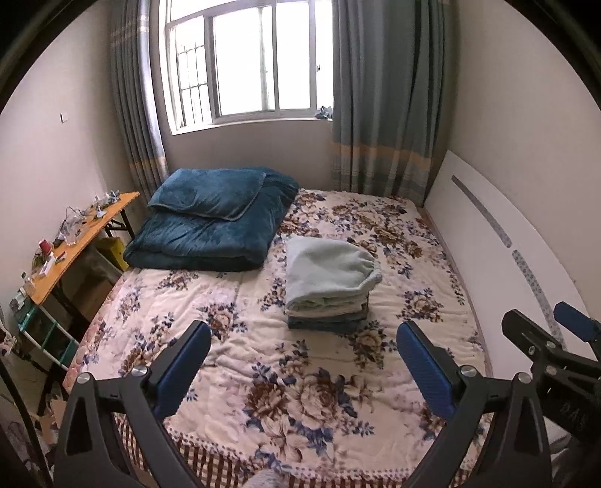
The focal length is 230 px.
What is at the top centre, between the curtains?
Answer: A window
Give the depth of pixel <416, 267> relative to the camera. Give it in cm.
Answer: 98.2 cm.
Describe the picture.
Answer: Black and blue robot grippers reach toward a bed with a flowered cover and folded bedding, with a curtained window behind it and a cluttered desk on the left.
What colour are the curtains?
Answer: Grey with an orange-tan band
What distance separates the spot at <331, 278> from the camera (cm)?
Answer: 75.5 cm.
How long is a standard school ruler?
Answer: A standard school ruler is about 30 centimetres long.
